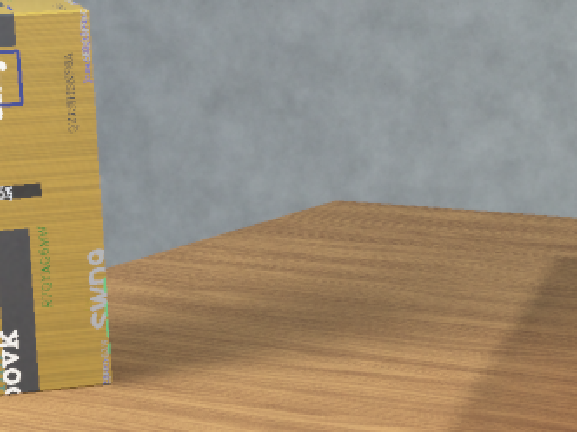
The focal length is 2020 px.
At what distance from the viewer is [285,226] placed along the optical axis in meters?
0.99

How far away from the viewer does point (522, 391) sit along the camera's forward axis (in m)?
0.67

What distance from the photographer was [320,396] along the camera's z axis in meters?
0.68

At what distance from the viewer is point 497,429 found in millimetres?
630

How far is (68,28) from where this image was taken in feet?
2.25

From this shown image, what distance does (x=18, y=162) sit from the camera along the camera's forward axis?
688 millimetres
